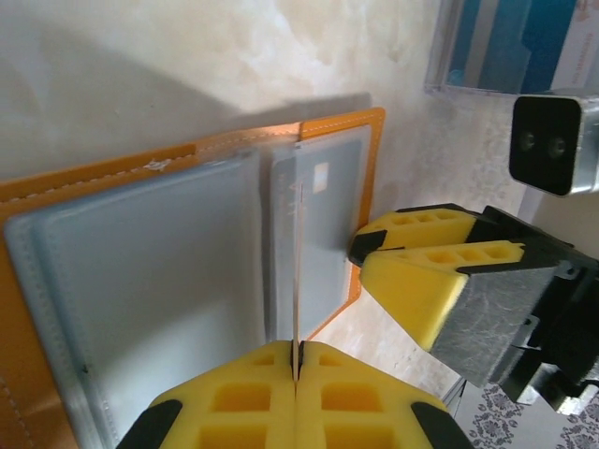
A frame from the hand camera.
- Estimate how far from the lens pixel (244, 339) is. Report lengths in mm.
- 139 mm
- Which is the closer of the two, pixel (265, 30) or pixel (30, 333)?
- pixel (30, 333)
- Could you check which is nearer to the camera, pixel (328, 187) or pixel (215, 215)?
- pixel (215, 215)
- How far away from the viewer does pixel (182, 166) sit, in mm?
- 99 mm
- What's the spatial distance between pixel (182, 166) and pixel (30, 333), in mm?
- 52 mm
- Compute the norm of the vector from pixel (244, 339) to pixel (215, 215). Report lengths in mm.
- 55 mm
